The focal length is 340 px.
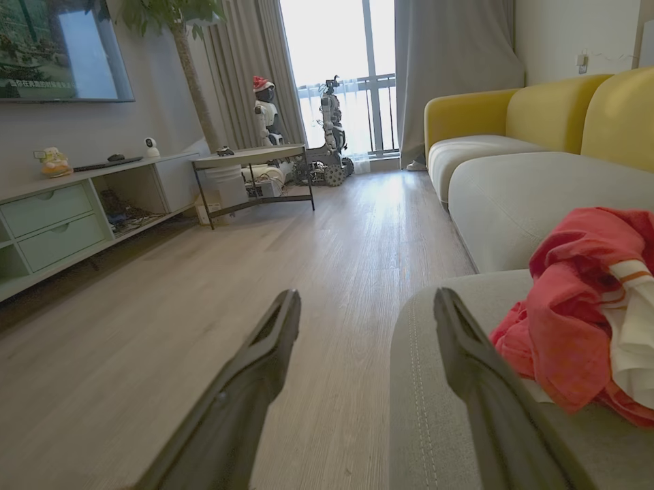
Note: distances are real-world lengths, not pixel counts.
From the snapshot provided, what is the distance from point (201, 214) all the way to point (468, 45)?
9.372 feet

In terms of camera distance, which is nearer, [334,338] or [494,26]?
[334,338]

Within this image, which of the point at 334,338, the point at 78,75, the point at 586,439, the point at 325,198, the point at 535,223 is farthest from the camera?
the point at 325,198

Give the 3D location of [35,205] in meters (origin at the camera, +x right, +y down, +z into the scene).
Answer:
(-1.225, -0.168, 1.537)

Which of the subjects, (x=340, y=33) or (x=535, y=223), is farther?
(x=340, y=33)

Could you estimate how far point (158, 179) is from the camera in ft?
7.204

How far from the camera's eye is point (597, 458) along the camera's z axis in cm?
21.3

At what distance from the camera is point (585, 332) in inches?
8.09

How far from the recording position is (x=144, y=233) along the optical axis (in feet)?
8.705

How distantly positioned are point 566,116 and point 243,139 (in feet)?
10.321

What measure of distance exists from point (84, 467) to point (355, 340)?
0.657 meters

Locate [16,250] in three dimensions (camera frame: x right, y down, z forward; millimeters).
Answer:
(-1235, 23, 1457)

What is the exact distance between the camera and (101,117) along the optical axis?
7.490ft

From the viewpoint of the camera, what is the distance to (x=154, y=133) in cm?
272.1

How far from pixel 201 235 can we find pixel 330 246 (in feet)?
3.423

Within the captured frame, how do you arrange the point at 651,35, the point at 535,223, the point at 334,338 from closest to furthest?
the point at 535,223 → the point at 334,338 → the point at 651,35

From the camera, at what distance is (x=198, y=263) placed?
1.820 meters

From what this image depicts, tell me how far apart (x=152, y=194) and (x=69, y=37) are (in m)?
0.963

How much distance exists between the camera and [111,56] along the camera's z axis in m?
2.299

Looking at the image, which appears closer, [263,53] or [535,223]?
[535,223]

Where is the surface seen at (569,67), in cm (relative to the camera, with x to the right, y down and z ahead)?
(161.0, -119.2, 207.6)

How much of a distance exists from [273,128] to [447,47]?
1886mm

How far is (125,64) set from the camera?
2.501 meters
